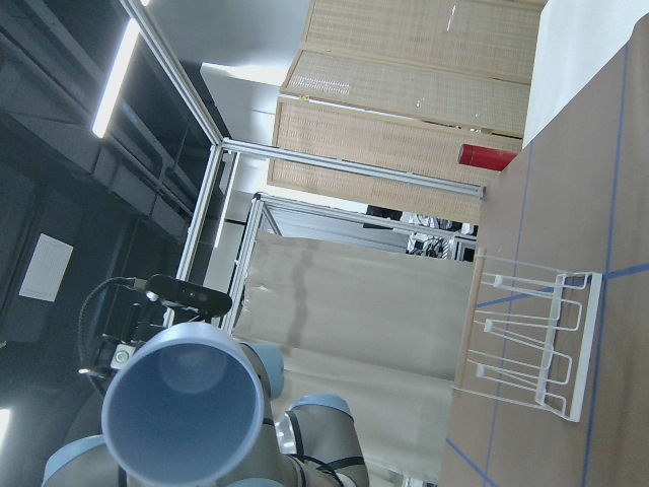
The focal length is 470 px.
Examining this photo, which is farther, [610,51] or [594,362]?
[610,51]

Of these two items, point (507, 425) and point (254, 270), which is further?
point (254, 270)

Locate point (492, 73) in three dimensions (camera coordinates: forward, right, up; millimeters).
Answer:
(2090, 749, 752)

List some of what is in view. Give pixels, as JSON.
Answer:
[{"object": "rack", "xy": [527, 345]}]

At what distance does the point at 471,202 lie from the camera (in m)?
2.02

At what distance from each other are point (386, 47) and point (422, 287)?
1.13 m

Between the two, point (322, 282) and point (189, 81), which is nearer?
point (189, 81)

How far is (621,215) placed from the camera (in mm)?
704

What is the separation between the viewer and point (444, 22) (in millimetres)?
2220

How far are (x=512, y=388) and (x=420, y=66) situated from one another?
5.225 ft

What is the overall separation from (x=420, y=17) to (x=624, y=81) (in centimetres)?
168.1

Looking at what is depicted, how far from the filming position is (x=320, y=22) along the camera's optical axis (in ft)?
7.47

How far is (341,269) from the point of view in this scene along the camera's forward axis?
2118 millimetres

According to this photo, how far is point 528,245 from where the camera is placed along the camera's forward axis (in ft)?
3.49

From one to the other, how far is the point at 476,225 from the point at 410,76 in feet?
2.42

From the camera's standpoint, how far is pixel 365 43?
2.21 m

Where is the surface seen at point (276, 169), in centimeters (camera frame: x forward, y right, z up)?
(209.5, -21.7, 32.2)

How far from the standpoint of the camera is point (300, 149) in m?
2.07
